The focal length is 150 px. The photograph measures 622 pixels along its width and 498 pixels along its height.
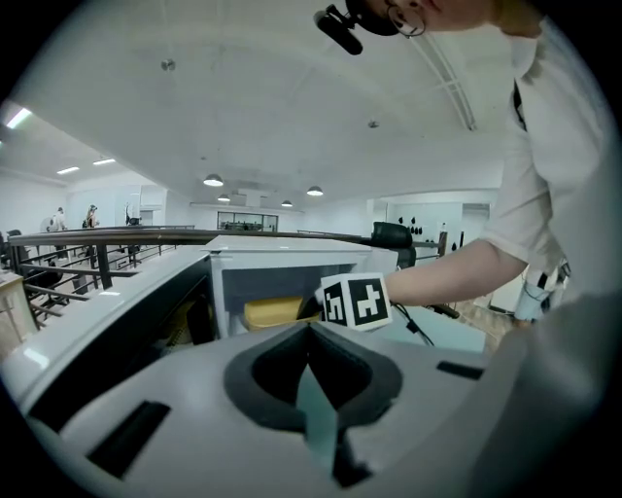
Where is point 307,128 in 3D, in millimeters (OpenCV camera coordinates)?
(-81, -2885, 2950)

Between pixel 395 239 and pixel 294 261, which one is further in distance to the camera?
pixel 395 239

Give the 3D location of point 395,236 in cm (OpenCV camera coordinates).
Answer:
(59.3, -8.3, 95.0)

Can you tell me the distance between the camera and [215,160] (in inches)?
145.02

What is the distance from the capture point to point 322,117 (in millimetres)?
2562

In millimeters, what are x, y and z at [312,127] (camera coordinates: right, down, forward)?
(36, -2876, 2908)

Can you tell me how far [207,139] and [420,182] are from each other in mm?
5458

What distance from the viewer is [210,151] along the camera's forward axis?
3.23 m

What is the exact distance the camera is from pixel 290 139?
3.34 meters

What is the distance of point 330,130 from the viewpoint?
296.9cm

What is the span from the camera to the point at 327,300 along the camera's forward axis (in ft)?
0.66

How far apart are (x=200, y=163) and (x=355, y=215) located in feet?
18.28

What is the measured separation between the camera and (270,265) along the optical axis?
243mm

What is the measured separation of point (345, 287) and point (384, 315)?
63 mm

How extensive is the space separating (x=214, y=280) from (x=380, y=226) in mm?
1000

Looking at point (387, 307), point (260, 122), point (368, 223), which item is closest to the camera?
point (387, 307)

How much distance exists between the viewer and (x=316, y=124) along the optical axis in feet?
9.10

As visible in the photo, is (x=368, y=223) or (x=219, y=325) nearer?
(x=219, y=325)

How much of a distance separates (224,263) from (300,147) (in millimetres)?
4492

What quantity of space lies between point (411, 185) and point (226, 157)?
532.2cm

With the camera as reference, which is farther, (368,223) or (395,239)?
(368,223)

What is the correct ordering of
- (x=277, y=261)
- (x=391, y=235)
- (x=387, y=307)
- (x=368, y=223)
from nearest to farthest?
(x=387, y=307)
(x=277, y=261)
(x=391, y=235)
(x=368, y=223)

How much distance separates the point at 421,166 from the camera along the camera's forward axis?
2.80m
